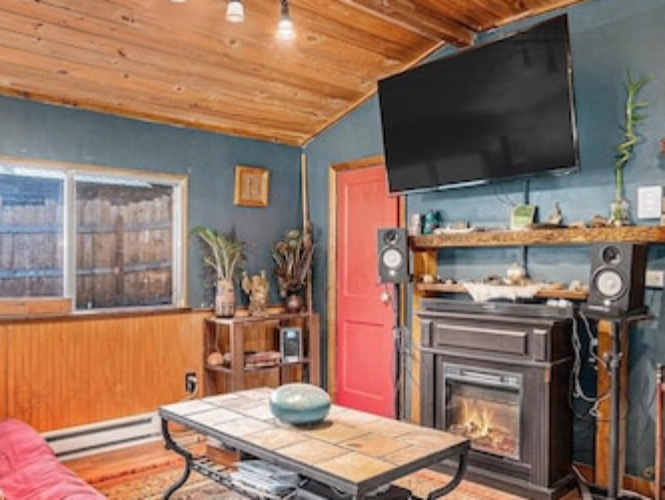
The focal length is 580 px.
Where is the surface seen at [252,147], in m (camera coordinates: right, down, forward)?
(-0.66, -0.82, 4.73)

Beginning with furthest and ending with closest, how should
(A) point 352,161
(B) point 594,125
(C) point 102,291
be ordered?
(A) point 352,161
(C) point 102,291
(B) point 594,125

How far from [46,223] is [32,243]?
0.52 feet

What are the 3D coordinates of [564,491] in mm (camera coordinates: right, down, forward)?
(1221, 1279, 2999)

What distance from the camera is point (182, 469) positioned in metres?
3.37

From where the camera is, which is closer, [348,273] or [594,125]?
[594,125]

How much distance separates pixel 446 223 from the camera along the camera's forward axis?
13.0ft

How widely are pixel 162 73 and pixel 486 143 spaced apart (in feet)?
6.69

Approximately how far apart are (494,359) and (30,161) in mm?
3028

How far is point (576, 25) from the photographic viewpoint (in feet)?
11.2

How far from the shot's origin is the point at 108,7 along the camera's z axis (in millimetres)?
3039

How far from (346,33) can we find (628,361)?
2.53 meters

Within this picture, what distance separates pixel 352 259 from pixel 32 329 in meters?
2.38

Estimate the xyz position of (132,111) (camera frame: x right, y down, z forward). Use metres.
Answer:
(-1.38, -0.94, 4.00)

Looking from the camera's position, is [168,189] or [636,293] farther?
[168,189]

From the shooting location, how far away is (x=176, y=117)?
4.22 m

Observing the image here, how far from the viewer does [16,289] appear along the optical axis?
3.55 m

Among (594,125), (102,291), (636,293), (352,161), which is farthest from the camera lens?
(352,161)

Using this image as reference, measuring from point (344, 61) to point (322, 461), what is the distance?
113 inches

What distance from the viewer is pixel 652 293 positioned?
3.05m

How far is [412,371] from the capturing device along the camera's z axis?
13.3 feet

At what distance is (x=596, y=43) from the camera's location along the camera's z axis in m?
3.33

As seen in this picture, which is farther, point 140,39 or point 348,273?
point 348,273
